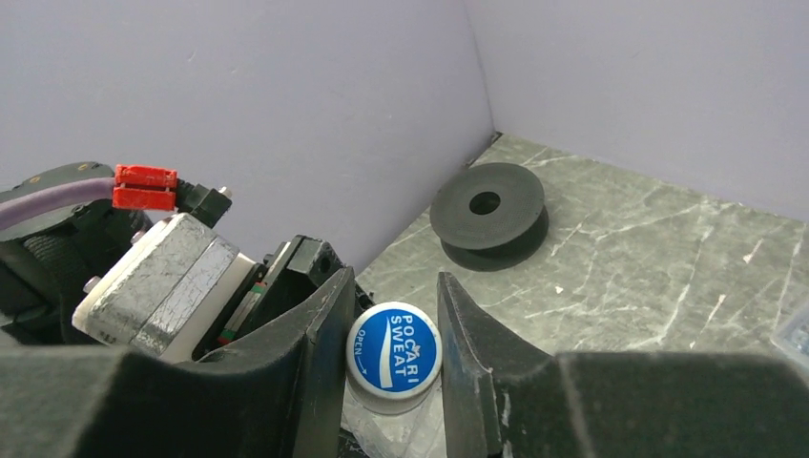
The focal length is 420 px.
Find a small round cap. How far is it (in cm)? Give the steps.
Position in the image: (393, 349)
Edges: (394, 302), (394, 414)
Apparent size = 414 − 302 = 112 px
Real size ≈ 3.1 cm
Depth = focal length × real size / apparent size = 420 × 3.1 / 112 = 11.6 cm
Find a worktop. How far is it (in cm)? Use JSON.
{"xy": [649, 248], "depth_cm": 62.6}
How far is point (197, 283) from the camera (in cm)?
13.4
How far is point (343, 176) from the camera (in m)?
0.731
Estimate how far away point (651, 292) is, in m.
0.582
